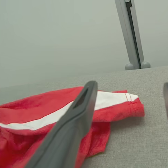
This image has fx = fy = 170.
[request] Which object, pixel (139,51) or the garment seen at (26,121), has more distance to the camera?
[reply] The more distant is pixel (139,51).
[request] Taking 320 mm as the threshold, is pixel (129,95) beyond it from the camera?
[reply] Nope
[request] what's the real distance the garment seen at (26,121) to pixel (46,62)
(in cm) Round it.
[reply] I get 59 cm.
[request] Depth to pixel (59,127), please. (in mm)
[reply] That's 80 mm.
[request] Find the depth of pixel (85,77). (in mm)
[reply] Approximately 469 mm.
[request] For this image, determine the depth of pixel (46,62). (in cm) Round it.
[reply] Looks like 86 cm.
